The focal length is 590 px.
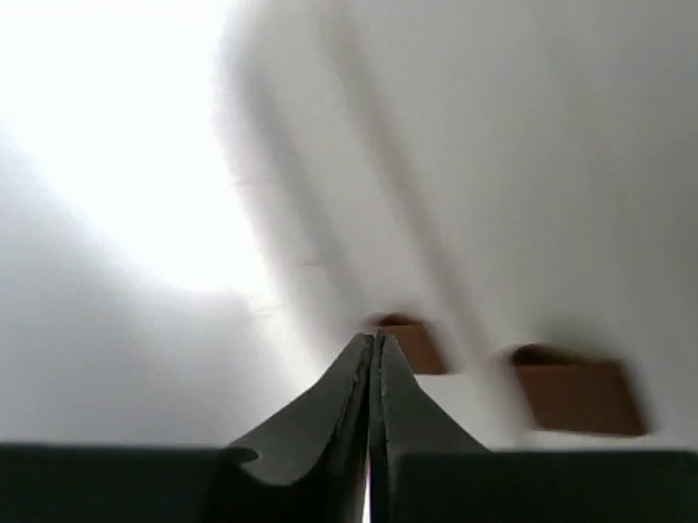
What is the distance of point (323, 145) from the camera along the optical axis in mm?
235

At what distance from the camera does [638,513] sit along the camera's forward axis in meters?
0.030

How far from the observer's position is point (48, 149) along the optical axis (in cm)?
21.2

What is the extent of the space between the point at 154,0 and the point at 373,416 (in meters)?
0.190

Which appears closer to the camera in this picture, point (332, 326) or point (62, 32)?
point (62, 32)

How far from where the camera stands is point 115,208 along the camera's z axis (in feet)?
0.720

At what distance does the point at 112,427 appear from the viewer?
22.1 cm

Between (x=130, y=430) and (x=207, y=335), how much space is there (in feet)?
0.145

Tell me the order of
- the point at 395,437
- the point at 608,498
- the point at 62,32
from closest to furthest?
the point at 608,498, the point at 395,437, the point at 62,32

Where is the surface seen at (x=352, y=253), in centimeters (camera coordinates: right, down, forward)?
(0.2, -0.3, 24.9)

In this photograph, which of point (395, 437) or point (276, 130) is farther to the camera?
point (276, 130)

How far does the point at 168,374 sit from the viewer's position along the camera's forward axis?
0.227 meters

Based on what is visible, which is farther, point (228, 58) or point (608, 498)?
point (228, 58)

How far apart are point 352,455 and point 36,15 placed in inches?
7.85

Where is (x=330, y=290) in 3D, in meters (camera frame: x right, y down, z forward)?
(-0.007, 0.012, 0.247)

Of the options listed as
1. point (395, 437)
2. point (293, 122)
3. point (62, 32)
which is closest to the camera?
point (395, 437)

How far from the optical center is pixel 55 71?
212 mm

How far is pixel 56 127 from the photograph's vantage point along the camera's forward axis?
0.213m

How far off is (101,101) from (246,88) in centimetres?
5.1

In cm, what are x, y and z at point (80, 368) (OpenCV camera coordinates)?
(-9.6, 3.9, 21.8)

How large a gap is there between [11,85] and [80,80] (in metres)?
0.021

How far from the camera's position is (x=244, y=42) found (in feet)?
0.762

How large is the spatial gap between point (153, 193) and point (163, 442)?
3.68 inches
